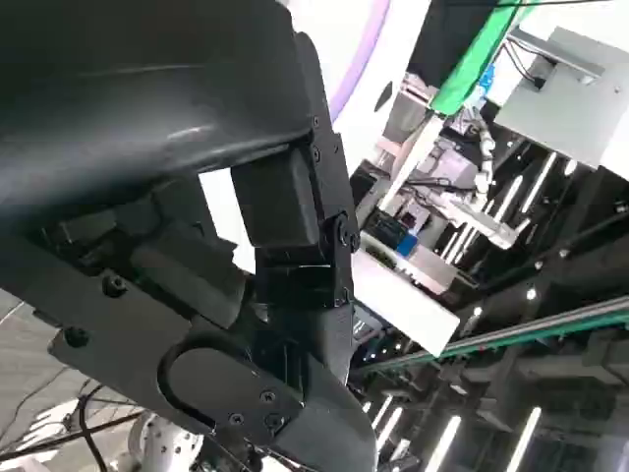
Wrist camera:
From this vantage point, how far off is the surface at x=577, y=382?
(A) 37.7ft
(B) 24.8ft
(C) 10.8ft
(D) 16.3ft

C

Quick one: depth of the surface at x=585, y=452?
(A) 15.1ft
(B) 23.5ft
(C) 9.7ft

C

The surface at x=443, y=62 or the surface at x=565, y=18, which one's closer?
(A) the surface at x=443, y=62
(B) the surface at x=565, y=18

A

